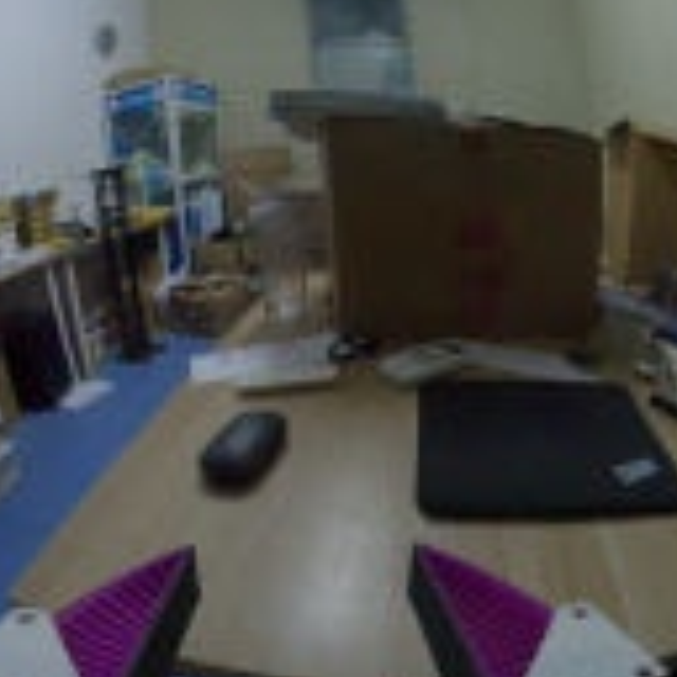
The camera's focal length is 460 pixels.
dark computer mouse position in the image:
column 245, row 446
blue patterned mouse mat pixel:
can't see any blue patterned mouse mat
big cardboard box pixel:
column 473, row 230
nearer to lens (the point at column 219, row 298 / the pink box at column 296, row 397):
not in this picture
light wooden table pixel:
column 325, row 568
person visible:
no
